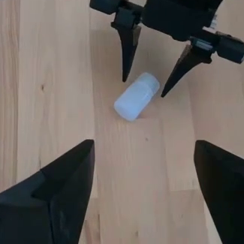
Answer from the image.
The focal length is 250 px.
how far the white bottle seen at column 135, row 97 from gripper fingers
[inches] Approximately 8.1 inches.
